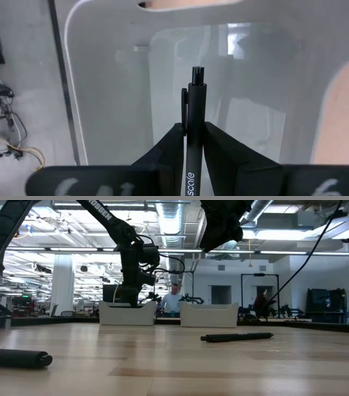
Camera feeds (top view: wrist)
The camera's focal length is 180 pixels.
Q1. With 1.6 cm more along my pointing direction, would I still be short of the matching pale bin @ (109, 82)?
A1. yes

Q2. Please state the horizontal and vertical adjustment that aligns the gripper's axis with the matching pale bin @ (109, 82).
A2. 6.1 cm to the left, 2.2 cm up

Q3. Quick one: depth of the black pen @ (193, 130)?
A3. ~10.0 cm

